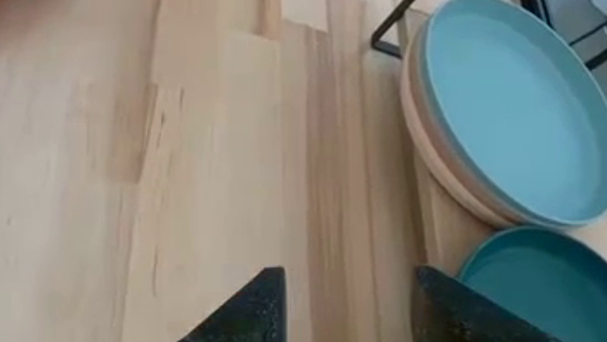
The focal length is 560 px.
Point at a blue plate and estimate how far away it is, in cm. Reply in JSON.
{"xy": [519, 103], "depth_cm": 45.1}
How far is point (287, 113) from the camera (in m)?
0.407
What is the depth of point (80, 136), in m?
0.329
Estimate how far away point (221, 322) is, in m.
0.079
